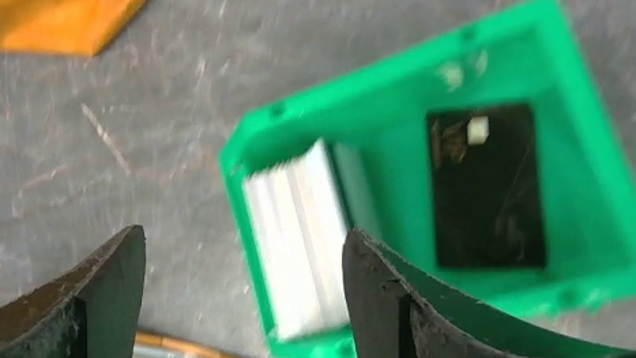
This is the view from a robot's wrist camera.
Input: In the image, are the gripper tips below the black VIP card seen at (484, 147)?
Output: Yep.
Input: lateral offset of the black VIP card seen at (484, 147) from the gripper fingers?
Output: Should be 129 millimetres to the right.
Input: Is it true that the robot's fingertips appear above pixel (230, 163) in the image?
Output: Nope.
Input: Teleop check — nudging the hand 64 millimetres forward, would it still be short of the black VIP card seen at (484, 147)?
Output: Yep.
